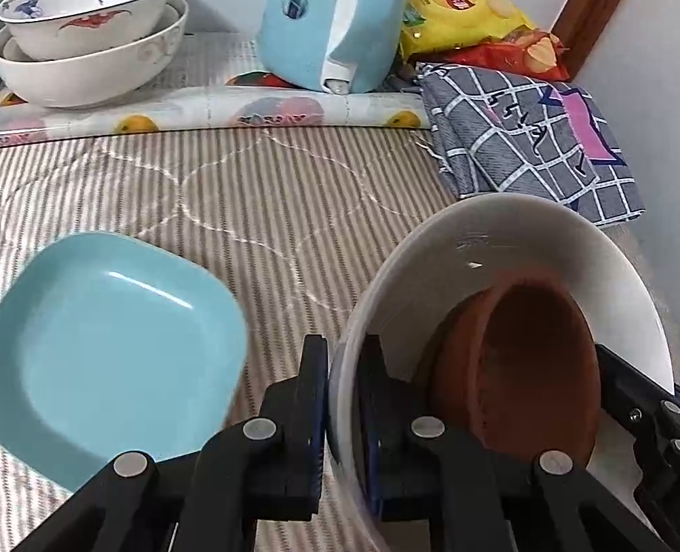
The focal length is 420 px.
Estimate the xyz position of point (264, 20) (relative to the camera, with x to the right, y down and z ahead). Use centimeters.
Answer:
(-7.6, -25.4, 35.5)

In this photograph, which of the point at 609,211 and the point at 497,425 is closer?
the point at 497,425

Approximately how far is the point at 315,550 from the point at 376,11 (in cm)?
35.5

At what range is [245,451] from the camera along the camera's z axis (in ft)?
0.241

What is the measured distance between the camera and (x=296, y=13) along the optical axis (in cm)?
31.8

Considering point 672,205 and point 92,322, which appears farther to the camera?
point 672,205

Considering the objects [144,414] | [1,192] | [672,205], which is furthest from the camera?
[672,205]

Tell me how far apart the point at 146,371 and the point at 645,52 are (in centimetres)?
70.6

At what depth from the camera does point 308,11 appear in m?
0.312

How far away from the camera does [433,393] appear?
0.346ft

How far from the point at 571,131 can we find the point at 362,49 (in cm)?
25.1

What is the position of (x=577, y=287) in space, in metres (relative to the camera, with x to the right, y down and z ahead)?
(0.087, 0.006, 0.135)

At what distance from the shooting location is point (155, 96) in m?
0.320

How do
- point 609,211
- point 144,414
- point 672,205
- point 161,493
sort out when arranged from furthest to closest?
point 672,205, point 609,211, point 144,414, point 161,493

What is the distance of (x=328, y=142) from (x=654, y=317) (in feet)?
0.983

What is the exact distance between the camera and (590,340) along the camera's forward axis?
12.3 centimetres

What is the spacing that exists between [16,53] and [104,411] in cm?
30.9

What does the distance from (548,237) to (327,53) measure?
29.1 centimetres

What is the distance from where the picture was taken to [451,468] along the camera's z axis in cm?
6.9

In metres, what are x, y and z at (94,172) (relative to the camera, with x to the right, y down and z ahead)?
(-0.191, -0.077, 0.278)

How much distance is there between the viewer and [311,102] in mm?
338

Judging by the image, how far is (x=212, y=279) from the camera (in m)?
0.221

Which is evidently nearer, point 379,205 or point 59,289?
point 59,289
